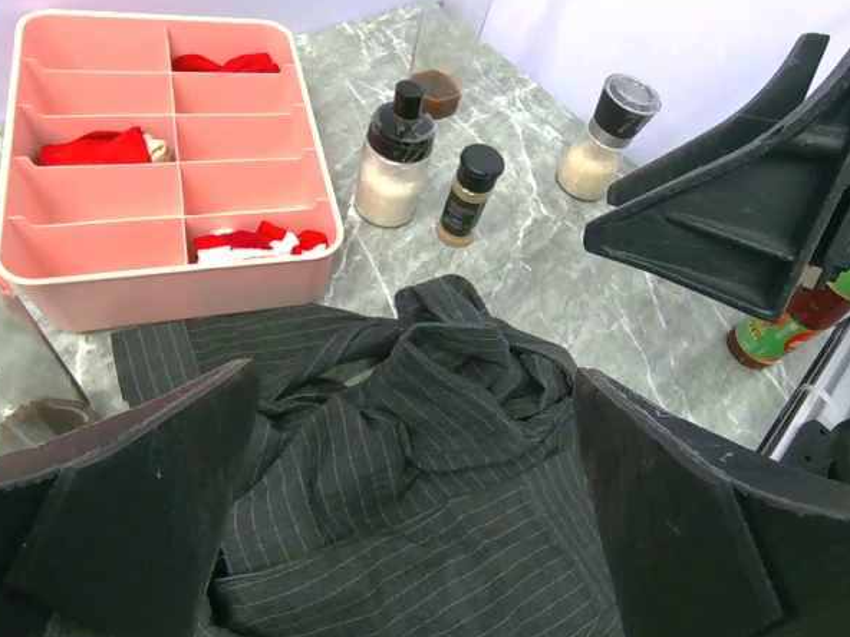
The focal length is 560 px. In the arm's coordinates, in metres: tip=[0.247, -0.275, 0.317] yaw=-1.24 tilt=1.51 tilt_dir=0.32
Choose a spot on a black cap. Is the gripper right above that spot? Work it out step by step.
Black cap: at (478, 162)
Where the gripper would land: (333, 567)
Offset right in the image ≈ 0.083 m
Offset up in the image ≈ 0.326 m
Image right, in the arm's axes = (cos(yaw), sin(yaw)) = (cos(-1.24), sin(-1.24)) = (0.325, -0.946)
Image up, in the arm's axes = (-sin(yaw), cos(yaw)) = (0.946, 0.325)
Move = offset right × image right + offset up × image up = 0.083 × (0.325, -0.946) + 0.326 × (0.946, 0.325) = (0.335, 0.027) m
Goal = tip + move = (0.247, -0.275) + (0.335, 0.027) = (0.582, -0.248) m
Distance to move = √(0.335² + 0.027²) = 0.336 m
Lined up (within 0.02 m)? 0.336 ≥ 0.02, so no
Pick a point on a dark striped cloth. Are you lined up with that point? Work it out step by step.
Dark striped cloth: at (412, 514)
Where the gripper would land: (333, 567)
Offset right in the image ≈ 0.054 m
Offset up in the image ≈ 0.045 m
Image right, in the arm's axes = (cos(yaw), sin(yaw)) = (cos(-1.24), sin(-1.24)) = (0.325, -0.946)
Image up, in the arm's axes = (-sin(yaw), cos(yaw)) = (0.946, 0.325)
Move = offset right × image right + offset up × image up = 0.054 × (0.325, -0.946) + 0.045 × (0.946, 0.325) = (0.060, -0.036) m
Goal = tip + move = (0.247, -0.275) + (0.060, -0.036) = (0.307, -0.311) m
Distance to move = √(0.060² + (-0.036)²) = 0.070 m
Lined up (within 0.02 m)? 0.070 ≥ 0.02, so no
